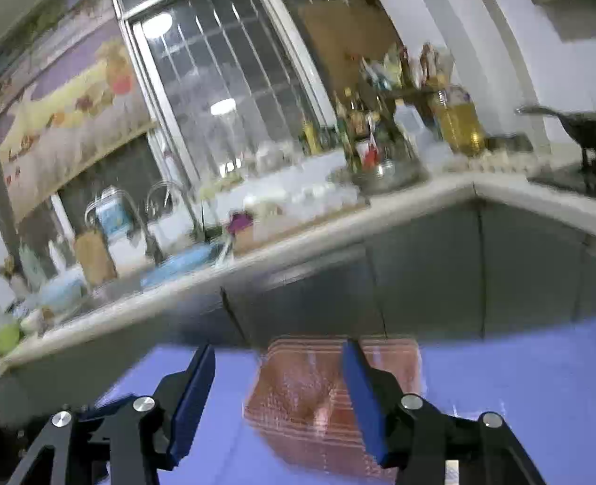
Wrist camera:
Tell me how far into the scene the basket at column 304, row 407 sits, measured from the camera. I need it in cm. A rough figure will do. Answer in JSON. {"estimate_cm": 29}
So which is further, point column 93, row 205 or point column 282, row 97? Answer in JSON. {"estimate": "point column 282, row 97"}
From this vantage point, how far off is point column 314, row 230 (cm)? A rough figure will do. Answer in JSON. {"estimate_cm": 71}
